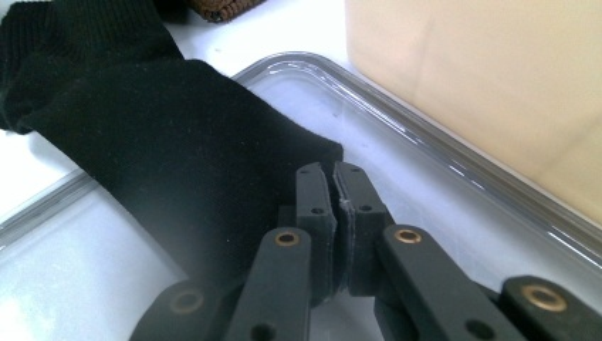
Report the depth difference of the surface at <182, 20> with respect to the surface at <483, 57>. -> 4.2 in
What's the range from the camera to the surface at <413, 24>? -> 4.4 in
ok so the surface at <457, 135> and the surface at <557, 250>, which one is further away from the camera in this shot -> the surface at <457, 135>
Give me the depth of the surface at <423, 245>. -> 2.6 in
